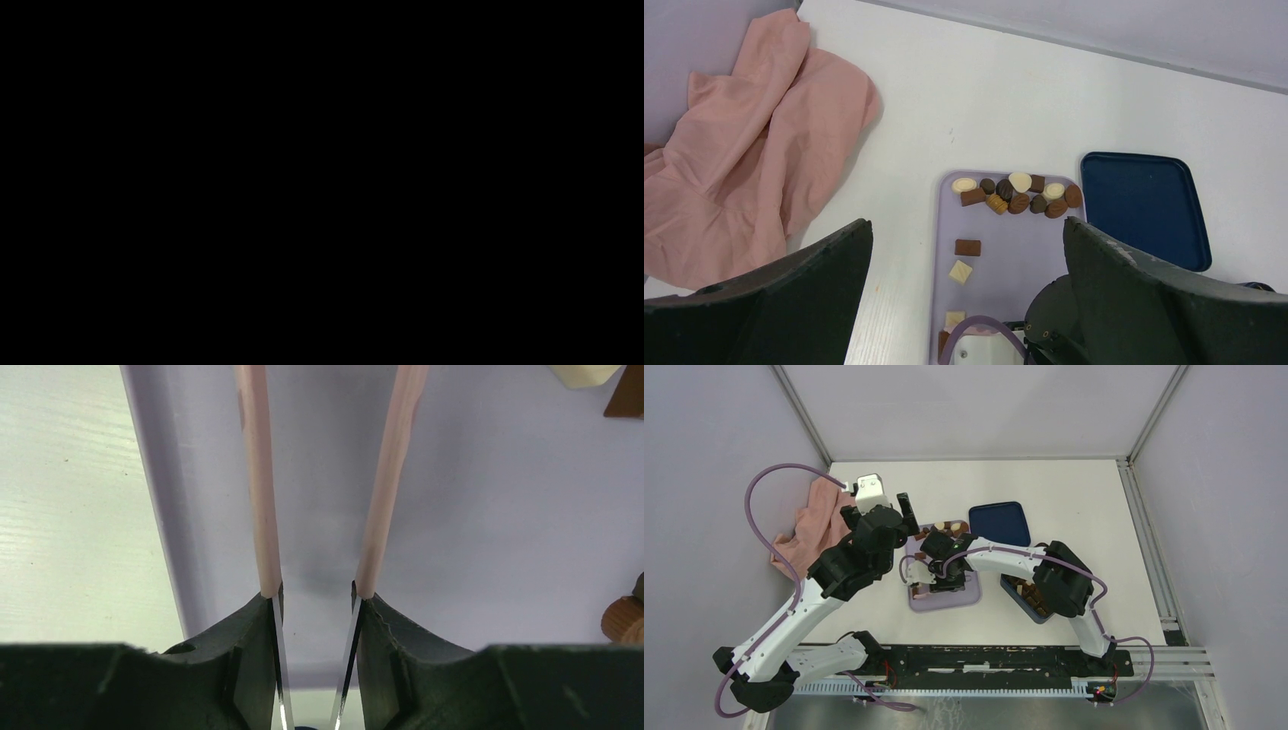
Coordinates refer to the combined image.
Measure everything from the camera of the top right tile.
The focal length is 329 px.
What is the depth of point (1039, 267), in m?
0.459
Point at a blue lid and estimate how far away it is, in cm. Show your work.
Position in the image: (1145, 209)
Edge pixels: (1085, 206), (1202, 215)
Apparent span = √((1202 − 1085)² + (215 − 206)²) = 117 px
Real span ≈ 19.0 cm
Distance from the camera = focal length × real span / apparent span = 329 × 19.0 / 117 = 53.4 cm
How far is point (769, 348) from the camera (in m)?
0.073
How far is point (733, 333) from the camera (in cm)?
6.2
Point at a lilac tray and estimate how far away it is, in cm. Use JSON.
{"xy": [1016, 255], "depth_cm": 46.3}
